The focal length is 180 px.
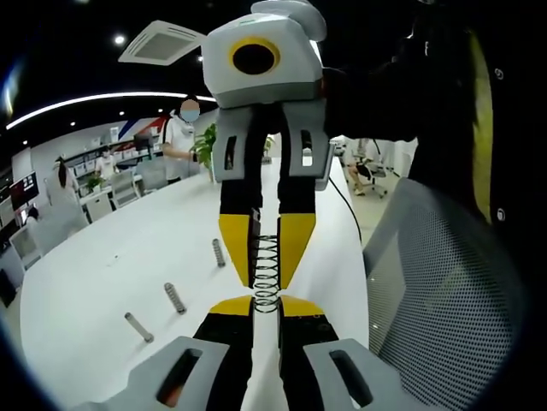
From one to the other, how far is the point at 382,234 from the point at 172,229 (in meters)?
0.56

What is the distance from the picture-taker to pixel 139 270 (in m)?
0.32

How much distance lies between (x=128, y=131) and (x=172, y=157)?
4762 mm

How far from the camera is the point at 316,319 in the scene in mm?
73

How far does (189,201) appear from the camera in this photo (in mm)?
751

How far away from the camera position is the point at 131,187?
7.705 ft

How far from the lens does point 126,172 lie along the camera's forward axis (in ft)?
7.30

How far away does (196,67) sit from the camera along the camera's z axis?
2949mm

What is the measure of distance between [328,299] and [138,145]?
176.39 inches

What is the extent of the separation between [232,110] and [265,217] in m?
0.41

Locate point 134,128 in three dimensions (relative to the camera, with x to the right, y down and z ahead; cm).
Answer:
(-421.4, -266.2, 403.2)

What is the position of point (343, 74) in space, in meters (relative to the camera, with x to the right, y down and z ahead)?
(0.091, -0.169, 0.159)

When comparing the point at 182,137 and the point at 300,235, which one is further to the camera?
the point at 182,137

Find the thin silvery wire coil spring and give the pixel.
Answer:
(266, 267)

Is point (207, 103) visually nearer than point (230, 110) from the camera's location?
No

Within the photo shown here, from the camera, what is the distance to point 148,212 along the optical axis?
68.1 cm

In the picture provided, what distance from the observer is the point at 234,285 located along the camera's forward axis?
0.933 ft
